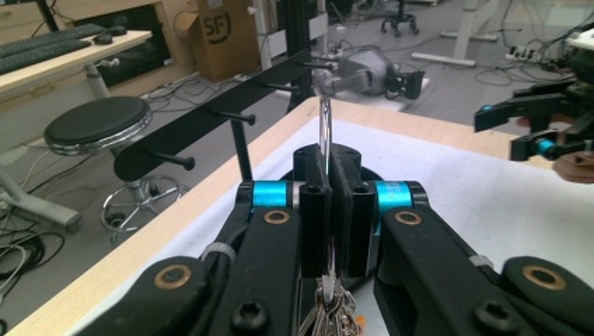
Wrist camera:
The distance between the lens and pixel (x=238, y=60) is 254 centimetres.
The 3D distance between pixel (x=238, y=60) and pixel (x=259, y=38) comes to 50 centimetres.
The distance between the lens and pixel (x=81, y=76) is 157 centimetres.
